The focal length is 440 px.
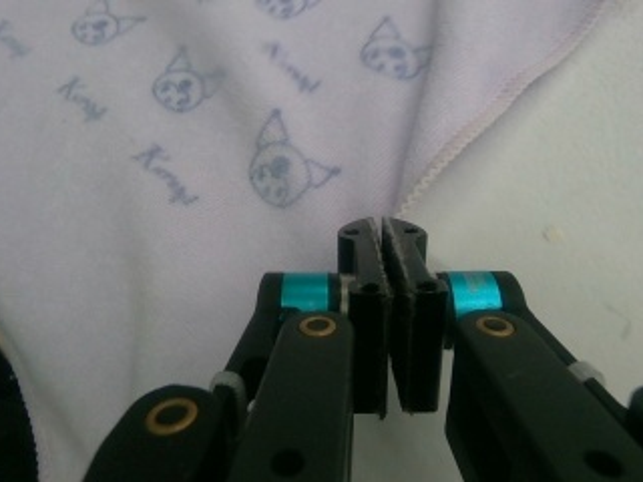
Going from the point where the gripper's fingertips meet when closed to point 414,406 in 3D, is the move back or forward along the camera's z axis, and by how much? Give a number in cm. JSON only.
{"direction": "back", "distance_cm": 3.0}

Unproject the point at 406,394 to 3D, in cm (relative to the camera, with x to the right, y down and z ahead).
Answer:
(1.6, 2.9, 8.1)

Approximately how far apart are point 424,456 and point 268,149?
0.100 metres

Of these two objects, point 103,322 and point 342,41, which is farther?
point 342,41

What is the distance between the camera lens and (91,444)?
114mm

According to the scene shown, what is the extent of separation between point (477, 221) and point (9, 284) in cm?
14.2

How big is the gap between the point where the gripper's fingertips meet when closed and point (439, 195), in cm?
3.2

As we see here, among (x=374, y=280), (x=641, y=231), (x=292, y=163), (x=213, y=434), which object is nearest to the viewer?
(x=213, y=434)

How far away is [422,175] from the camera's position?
0.129m

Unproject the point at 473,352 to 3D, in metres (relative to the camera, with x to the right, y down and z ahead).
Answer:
(0.023, 0.017, 0.064)

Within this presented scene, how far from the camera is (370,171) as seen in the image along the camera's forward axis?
0.442 ft

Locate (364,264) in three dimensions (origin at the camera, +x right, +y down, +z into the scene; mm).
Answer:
(9, 5, 86)

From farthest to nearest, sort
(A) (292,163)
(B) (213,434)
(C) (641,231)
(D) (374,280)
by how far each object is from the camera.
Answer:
(A) (292,163) > (C) (641,231) > (D) (374,280) > (B) (213,434)

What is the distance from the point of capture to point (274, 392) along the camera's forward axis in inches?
2.22

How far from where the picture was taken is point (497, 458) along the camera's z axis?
0.061m

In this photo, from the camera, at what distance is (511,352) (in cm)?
6.3

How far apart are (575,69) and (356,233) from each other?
0.100 m

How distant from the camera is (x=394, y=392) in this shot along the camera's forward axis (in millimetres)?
86

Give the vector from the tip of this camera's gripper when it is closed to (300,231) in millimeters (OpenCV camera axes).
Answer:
(-18, -9, 9)

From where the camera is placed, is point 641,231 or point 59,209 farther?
point 59,209

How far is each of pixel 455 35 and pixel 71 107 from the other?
141 millimetres

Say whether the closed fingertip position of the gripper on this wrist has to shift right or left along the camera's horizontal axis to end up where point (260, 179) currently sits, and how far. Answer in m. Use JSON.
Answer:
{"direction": "left", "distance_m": 0.031}

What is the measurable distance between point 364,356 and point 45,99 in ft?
0.522

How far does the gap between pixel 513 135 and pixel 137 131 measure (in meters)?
0.124

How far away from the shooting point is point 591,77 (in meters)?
0.136

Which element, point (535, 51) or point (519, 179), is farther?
point (535, 51)

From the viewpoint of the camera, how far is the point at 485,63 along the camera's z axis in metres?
0.144
